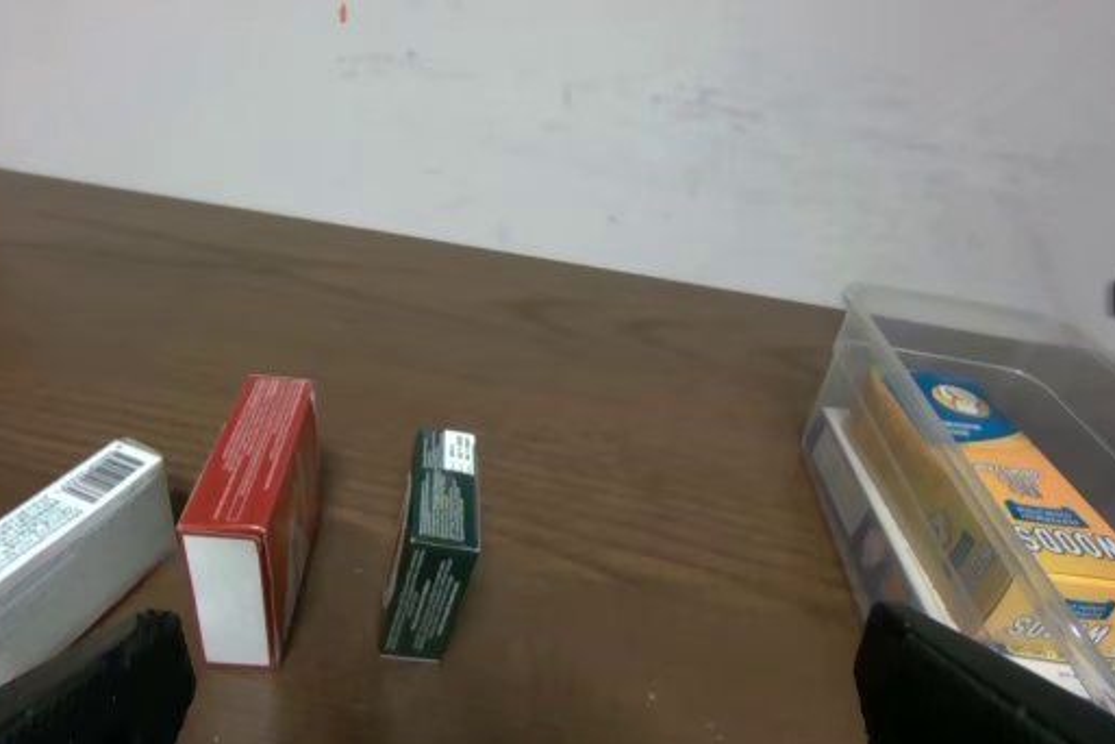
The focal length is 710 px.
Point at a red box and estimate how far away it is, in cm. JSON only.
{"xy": [248, 525], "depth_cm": 22.2}
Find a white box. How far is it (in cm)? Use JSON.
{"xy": [7, 599], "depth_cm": 22.1}
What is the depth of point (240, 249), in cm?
54.9
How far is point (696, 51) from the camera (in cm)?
50.4
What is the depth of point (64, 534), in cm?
23.6
